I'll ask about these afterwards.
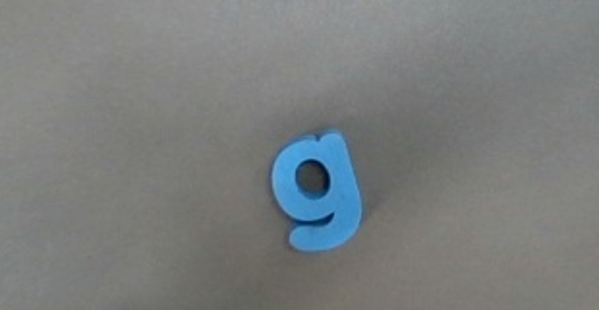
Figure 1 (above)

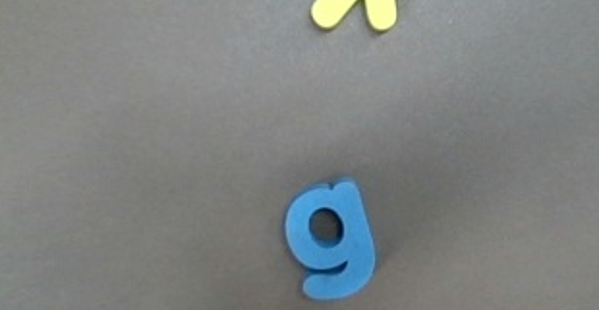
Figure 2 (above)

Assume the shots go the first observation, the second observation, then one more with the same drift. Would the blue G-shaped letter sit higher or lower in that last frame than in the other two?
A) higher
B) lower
B) lower
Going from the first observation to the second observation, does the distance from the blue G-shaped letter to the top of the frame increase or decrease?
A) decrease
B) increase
B) increase
